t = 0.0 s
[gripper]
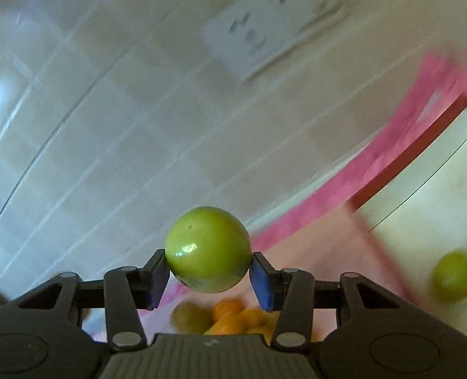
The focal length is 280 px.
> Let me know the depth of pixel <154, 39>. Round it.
30 cm.
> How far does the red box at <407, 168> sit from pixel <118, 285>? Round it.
32 cm.
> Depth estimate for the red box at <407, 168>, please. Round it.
28 cm.
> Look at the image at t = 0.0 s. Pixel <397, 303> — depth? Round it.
7 cm.
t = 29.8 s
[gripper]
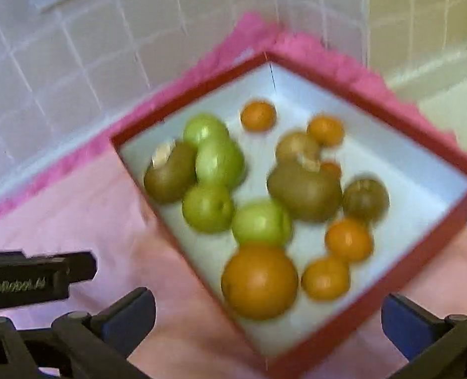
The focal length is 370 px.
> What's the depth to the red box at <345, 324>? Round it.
24 cm.
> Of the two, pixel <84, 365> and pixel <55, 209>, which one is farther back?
Pixel <55, 209>.
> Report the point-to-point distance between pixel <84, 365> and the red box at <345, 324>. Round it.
21 cm.
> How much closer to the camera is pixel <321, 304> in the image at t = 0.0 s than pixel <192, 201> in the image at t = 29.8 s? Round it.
26 cm.
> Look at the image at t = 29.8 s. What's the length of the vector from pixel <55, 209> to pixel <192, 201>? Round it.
21 cm.
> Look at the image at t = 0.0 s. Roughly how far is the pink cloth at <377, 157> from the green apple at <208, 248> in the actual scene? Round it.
34 cm.
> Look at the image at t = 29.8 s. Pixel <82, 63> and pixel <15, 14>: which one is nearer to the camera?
Pixel <15, 14>.
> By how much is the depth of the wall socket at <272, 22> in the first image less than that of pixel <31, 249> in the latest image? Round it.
12 cm.
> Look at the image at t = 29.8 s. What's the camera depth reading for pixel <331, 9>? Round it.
42 cm.
